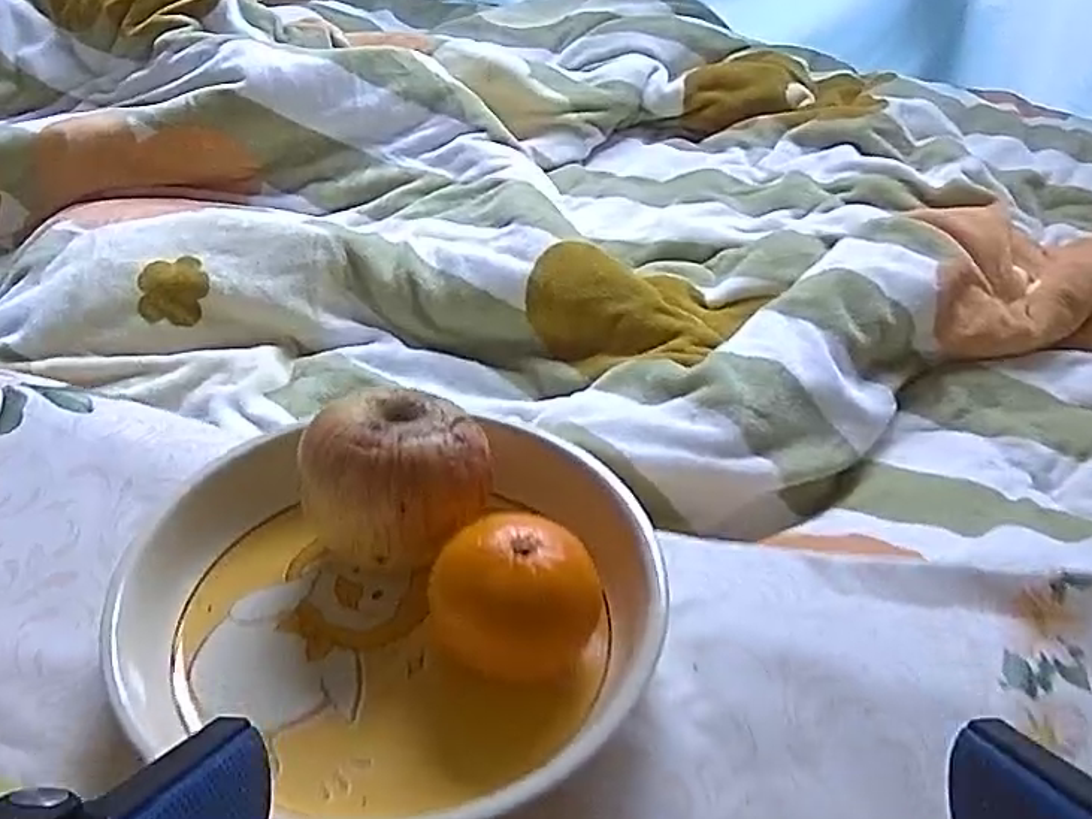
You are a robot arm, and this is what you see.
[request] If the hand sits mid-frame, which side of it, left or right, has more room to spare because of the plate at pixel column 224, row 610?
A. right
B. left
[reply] A.
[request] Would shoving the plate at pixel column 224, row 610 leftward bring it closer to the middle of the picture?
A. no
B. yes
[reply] A.
